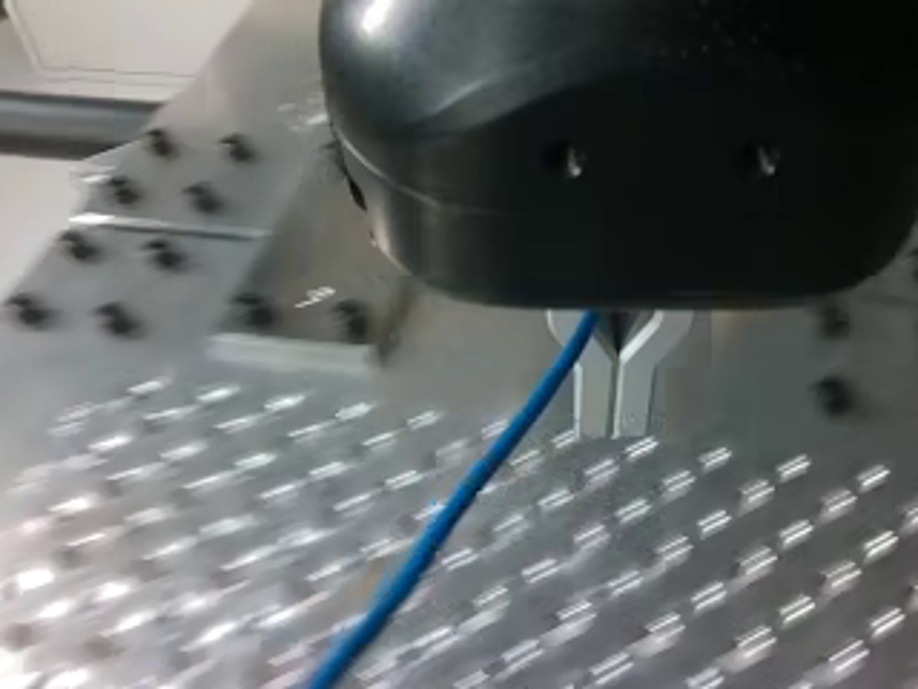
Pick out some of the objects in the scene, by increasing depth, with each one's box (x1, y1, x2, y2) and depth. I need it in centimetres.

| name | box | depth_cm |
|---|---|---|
| black bolt | [815, 376, 855, 416] | 24.3 |
| black bolt | [235, 293, 275, 330] | 25.7 |
| black bolt | [95, 301, 138, 336] | 26.0 |
| black bolt | [333, 299, 370, 344] | 26.1 |
| black bolt | [6, 293, 52, 327] | 26.3 |
| black bolt | [818, 301, 852, 339] | 26.4 |
| black bolt | [143, 238, 186, 273] | 28.0 |
| black bolt | [60, 230, 100, 261] | 28.3 |
| black bolt | [184, 184, 221, 215] | 30.1 |
| black bolt | [106, 175, 141, 207] | 30.5 |
| black bolt | [221, 135, 255, 164] | 32.0 |
| black bolt | [146, 129, 178, 158] | 32.3 |

